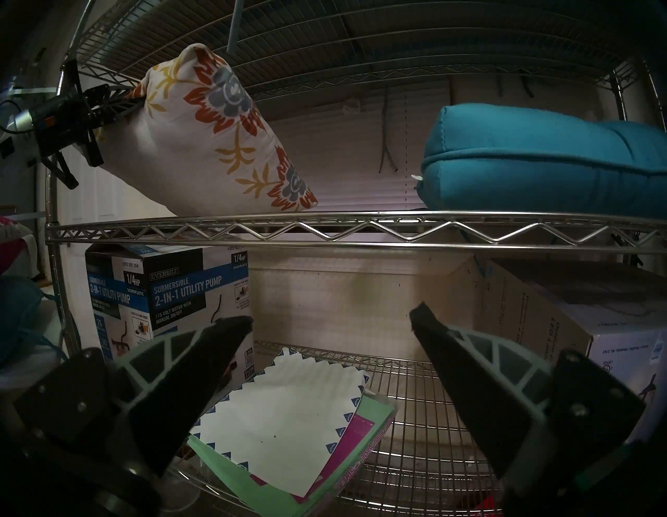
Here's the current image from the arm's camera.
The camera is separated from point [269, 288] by 848 millimeters.
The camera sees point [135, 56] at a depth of 416 millimeters.
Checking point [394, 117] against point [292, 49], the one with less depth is point [292, 49].
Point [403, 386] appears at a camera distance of 644 millimeters.
